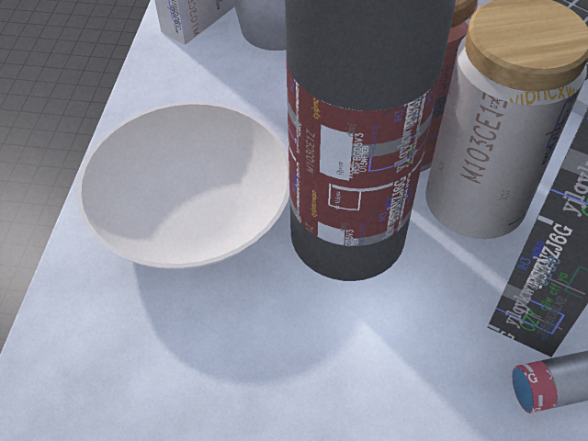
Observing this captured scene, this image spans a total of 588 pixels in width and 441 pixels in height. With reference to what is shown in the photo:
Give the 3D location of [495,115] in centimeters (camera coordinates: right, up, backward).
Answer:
(10.6, 5.5, -36.2)

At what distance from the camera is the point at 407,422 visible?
38.3cm

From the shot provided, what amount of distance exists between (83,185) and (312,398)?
0.647ft

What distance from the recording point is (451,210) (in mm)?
438

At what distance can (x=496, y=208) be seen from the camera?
16.55 inches

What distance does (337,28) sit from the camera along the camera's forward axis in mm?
286

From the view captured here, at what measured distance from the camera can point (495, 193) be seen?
409 millimetres

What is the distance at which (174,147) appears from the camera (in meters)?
0.49

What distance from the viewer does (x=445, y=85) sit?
41.9 cm

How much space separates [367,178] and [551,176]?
0.19 m

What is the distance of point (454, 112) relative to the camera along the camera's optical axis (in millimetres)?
388

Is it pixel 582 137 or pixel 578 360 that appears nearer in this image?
pixel 582 137

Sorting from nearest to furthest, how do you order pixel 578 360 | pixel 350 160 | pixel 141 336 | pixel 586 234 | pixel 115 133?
pixel 586 234 → pixel 350 160 → pixel 578 360 → pixel 141 336 → pixel 115 133

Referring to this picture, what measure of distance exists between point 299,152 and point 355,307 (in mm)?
113

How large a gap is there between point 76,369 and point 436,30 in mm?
274

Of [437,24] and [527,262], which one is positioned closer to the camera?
[437,24]

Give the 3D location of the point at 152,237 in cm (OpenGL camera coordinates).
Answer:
(-9.2, -1.1, -45.3)
